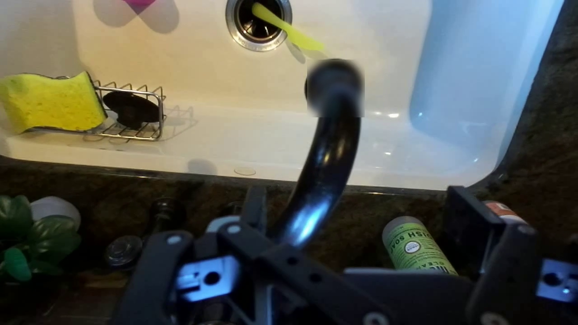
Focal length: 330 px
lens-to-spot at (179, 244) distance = 10 cm
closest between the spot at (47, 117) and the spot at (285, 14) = The spot at (47, 117)
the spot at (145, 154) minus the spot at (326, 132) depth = 31 cm
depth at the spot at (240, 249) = 10 cm
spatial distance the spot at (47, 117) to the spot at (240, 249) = 47 cm
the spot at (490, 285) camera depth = 8 cm
